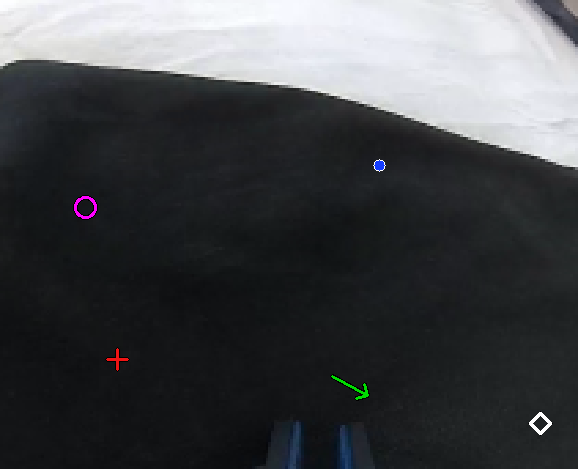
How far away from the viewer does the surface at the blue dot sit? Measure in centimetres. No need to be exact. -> The camera is 18 centimeters from the surface at the blue dot.
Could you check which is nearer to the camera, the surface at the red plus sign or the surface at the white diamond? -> The surface at the red plus sign is closer.
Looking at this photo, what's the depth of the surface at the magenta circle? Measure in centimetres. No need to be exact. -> 13 centimeters or so.
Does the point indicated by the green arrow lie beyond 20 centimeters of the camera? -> no
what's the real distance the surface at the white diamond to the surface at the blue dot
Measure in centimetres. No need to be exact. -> That's roughly 11 centimeters.
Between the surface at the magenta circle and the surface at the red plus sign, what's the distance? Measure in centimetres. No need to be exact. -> 5 centimeters or so.
